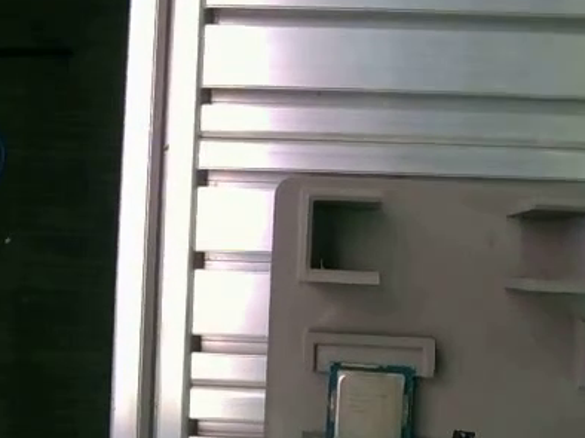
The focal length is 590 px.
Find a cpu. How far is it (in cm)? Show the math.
Pixel: (368, 407)
Opposite edges: (328, 404), (414, 408)
Span in pixels = √((414 − 328)² + (408 − 404)²) = 86 px
Real span ≈ 3.8 cm
Distance = focal length × real span ÷ span in pixels = 590 × 3.8 ÷ 86 = 26.1 cm
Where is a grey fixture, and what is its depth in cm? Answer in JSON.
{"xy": [508, 363], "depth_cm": 27.2}
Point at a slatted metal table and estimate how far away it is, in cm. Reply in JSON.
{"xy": [495, 63], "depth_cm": 28.5}
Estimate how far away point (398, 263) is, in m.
0.28
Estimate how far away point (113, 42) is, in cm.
115.9
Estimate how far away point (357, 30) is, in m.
0.29
